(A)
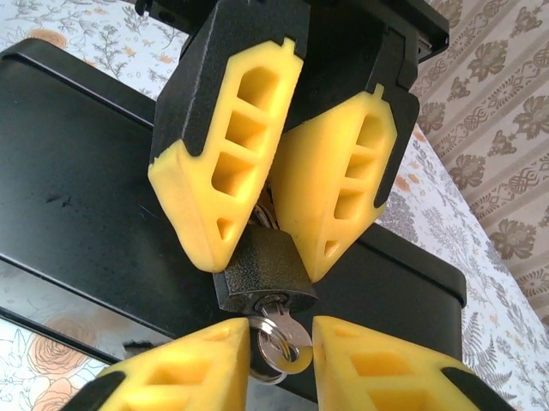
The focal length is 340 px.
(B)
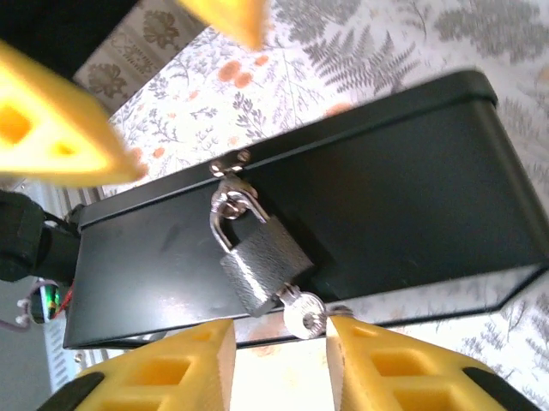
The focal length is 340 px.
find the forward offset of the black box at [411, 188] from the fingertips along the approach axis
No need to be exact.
About 0.05 m.

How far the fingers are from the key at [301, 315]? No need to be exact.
About 0.03 m.

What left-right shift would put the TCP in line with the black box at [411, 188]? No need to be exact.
Right by 0.05 m.

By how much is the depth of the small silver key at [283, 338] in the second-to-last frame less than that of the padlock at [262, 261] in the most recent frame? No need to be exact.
0.04 m.

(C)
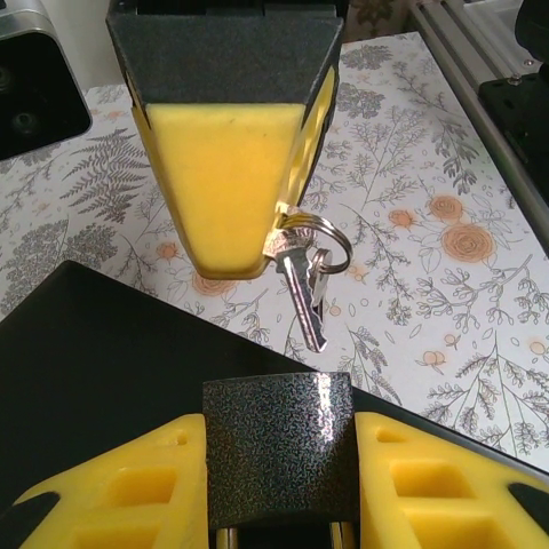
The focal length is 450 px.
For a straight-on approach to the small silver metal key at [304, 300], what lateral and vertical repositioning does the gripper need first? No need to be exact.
Right by 0.01 m and up by 0.02 m.

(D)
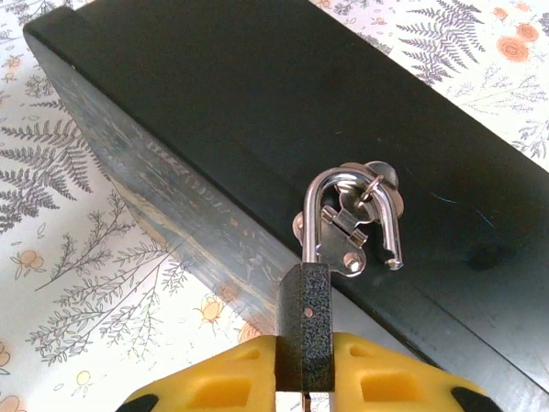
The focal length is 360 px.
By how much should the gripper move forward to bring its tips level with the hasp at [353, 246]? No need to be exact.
About 0.02 m.

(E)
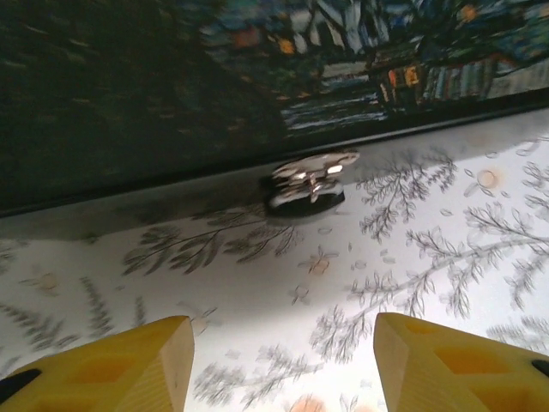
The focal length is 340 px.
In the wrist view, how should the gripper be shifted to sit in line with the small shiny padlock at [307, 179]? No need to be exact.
Right by 0.01 m and up by 0.03 m.

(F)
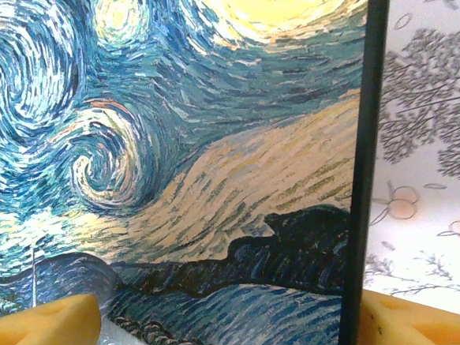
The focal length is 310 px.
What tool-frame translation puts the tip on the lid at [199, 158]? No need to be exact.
Left by 0.01 m, up by 0.04 m and forward by 0.01 m.

